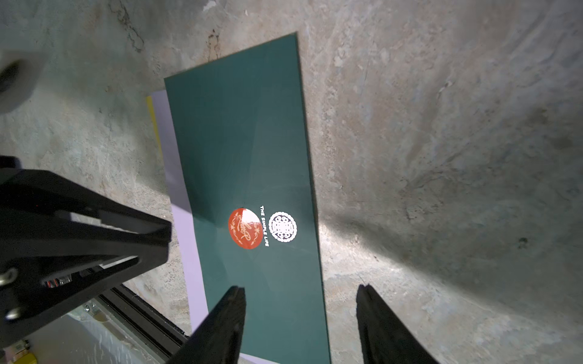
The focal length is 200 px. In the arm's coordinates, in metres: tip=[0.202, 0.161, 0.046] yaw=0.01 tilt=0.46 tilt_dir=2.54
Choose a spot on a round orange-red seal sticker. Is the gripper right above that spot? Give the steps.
Round orange-red seal sticker: at (244, 228)
Where the gripper would land: (324, 247)
Error right in the image ≈ -0.063 m
Error up in the image ≈ 0.002 m
Image right, in the arm's axes = (cos(yaw), sin(yaw)) = (cos(0.01), sin(0.01)) = (1.000, 0.010)
Image up, in the arm's axes = (-sin(yaw), cos(yaw)) = (-0.010, 1.000)
Move = error right × image right + error up × image up = -0.063 × (1.000, 0.010) + 0.002 × (-0.010, 1.000) = (-0.063, 0.001) m
Goal = tip + move = (0.202, 0.161) + (-0.063, 0.001) = (0.139, 0.162) m
Distance to move = √((-0.063)² + 0.001²) = 0.063 m
Lined up (within 0.02 m)? 0.063 ≥ 0.02, so no
